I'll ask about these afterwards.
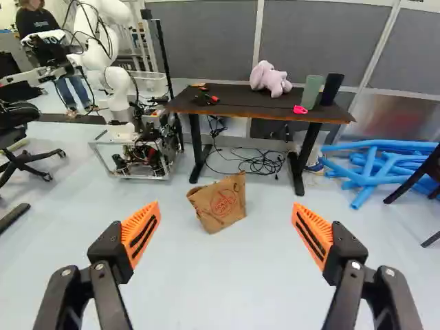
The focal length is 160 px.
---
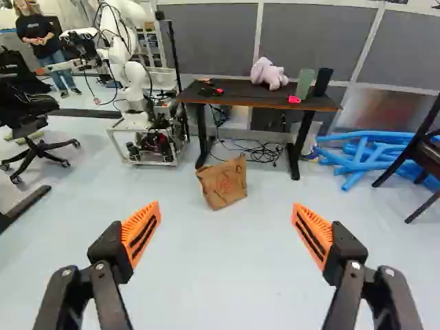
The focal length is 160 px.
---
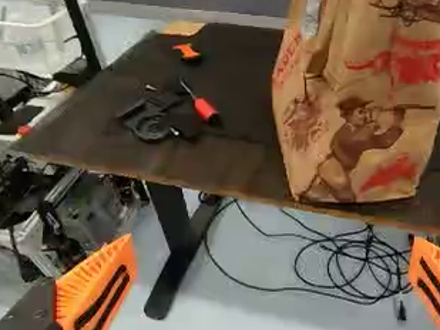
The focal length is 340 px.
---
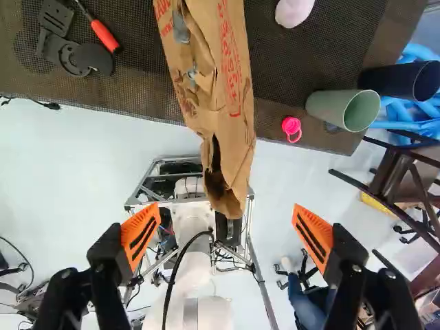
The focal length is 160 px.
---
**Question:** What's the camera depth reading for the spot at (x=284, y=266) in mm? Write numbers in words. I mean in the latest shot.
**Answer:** One thousand nine hundred thirty-five millimetres

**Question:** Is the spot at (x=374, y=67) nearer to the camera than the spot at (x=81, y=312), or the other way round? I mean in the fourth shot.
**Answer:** The spot at (x=81, y=312)

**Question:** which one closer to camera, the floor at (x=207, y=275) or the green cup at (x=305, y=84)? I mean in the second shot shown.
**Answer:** The floor

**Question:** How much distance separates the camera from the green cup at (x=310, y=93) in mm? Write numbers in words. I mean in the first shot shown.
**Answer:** Nine hundred five millimetres

